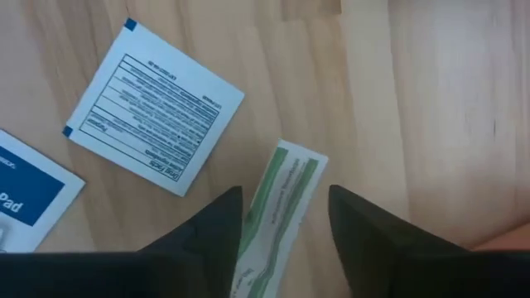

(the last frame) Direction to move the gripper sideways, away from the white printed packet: right.
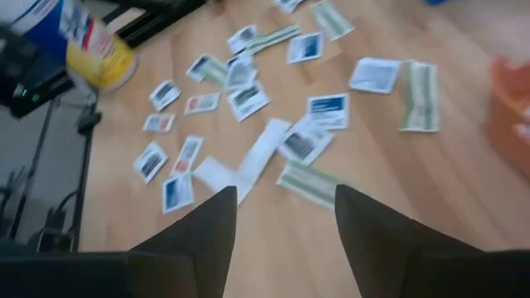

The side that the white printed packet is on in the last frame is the right.
